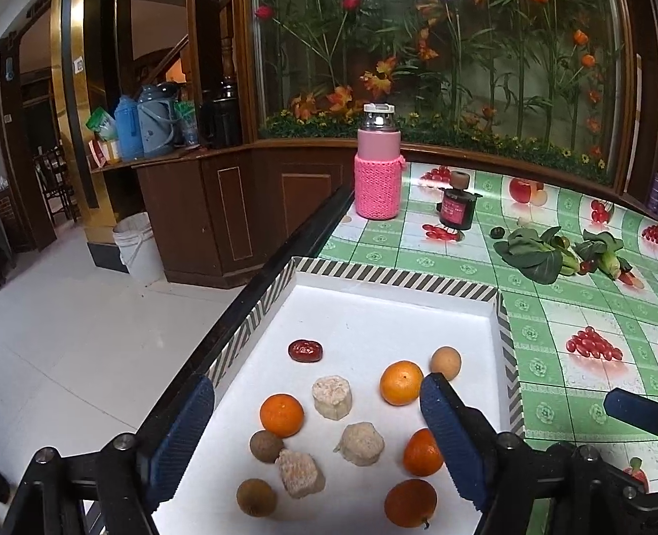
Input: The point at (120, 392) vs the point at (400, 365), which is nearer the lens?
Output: point at (400, 365)
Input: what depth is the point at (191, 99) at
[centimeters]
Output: 127.3
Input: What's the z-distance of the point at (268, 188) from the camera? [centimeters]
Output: 143.9
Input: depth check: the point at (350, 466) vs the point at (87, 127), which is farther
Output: point at (87, 127)
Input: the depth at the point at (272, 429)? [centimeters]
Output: 18.7
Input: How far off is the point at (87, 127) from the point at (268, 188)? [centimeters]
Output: 122.1
